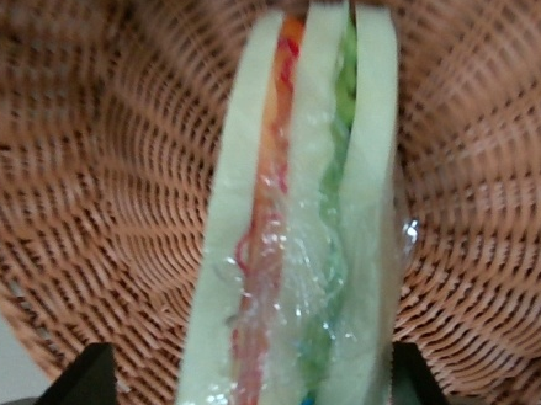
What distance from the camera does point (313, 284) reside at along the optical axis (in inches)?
4.72

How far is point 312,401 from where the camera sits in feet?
0.394

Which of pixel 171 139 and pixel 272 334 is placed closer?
pixel 272 334

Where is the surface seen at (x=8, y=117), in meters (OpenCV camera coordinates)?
(-0.102, -0.033, 0.192)

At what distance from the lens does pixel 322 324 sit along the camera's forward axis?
120 millimetres

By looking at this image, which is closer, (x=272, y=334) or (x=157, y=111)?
(x=272, y=334)

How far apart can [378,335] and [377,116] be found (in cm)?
5.9

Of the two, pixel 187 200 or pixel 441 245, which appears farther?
pixel 187 200

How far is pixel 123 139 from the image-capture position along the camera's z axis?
21.2cm

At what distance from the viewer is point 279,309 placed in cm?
12.1

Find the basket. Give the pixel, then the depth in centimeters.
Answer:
(63, 140), 21.1 centimeters

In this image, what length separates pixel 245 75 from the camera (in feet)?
0.446

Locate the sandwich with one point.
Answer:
(297, 264)

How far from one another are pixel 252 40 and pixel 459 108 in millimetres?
77

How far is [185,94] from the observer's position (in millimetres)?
197

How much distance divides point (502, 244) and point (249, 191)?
107mm

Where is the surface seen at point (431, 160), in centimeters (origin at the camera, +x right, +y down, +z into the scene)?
(6.0, -1.6, 17.4)

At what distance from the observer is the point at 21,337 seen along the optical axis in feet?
0.712

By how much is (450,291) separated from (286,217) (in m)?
0.101
